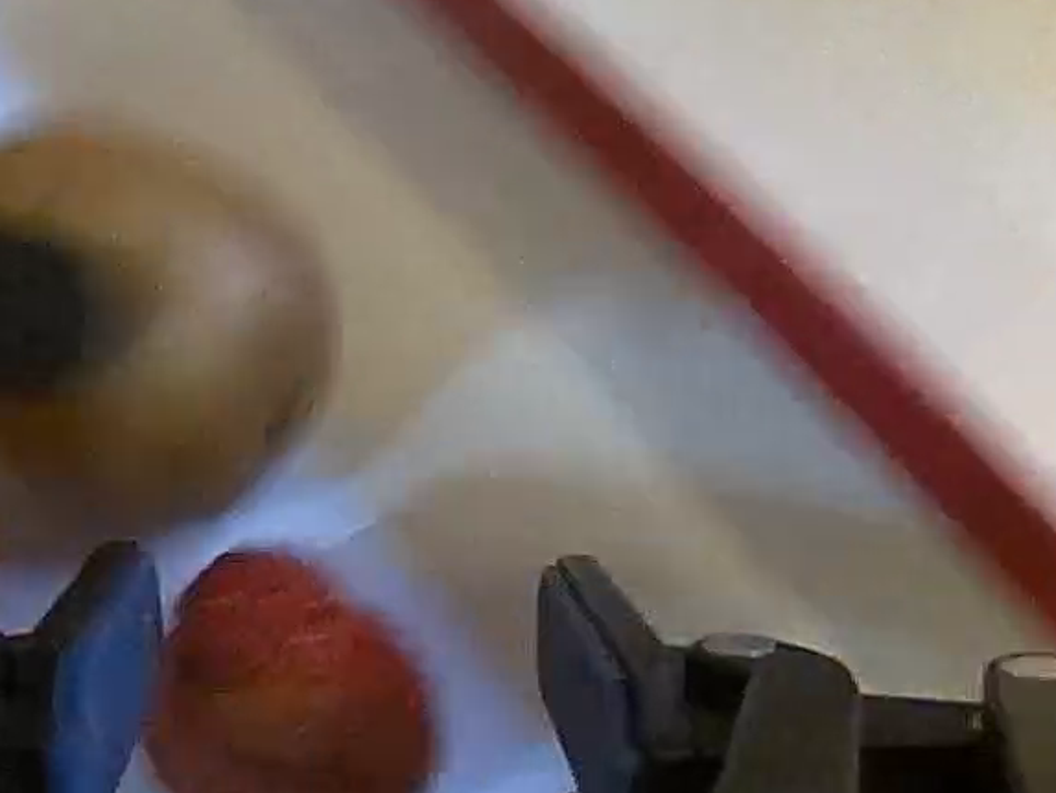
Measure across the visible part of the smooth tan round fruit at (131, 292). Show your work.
Real span ≈ 5.1 cm
Edge pixels: (16, 471), (212, 168)
Apparent span = √((212 - 16)² + (471 - 168)²) = 361 px
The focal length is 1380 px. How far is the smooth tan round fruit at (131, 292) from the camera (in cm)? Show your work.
Depth = focal length × real span / apparent span = 1380 × 5.1 / 361 = 19.5 cm
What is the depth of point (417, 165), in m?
0.243
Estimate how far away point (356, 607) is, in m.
0.164
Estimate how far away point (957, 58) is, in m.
0.315
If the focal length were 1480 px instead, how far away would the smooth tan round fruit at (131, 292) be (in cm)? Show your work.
Depth = focal length × real span / apparent span = 1480 × 5.1 / 361 = 20.9 cm
